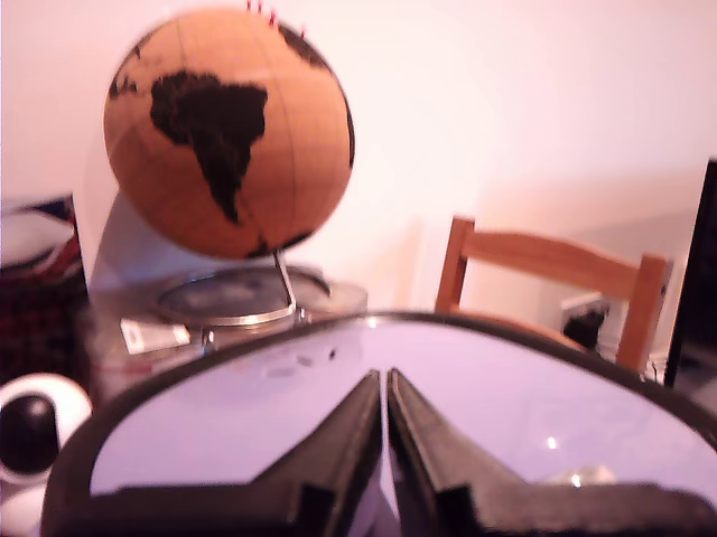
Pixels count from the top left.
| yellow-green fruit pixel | Not in frame. |
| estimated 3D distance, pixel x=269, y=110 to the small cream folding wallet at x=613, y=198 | Small cream folding wallet not visible. |
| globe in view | Yes. |
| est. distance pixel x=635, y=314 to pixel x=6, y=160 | 74.3 centimetres. |
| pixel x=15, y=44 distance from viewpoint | 54.8 centimetres. |
